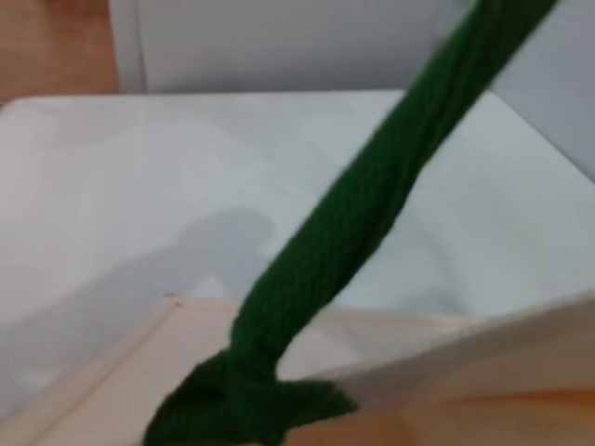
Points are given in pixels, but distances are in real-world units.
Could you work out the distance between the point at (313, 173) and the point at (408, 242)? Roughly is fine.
11 centimeters
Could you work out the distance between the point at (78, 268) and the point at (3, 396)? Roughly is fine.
10 centimeters
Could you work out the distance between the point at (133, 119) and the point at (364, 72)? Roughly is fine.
28 centimeters
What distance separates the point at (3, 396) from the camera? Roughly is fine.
28 centimeters
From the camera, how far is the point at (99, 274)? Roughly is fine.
36 centimeters
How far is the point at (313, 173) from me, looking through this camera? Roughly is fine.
47 centimeters
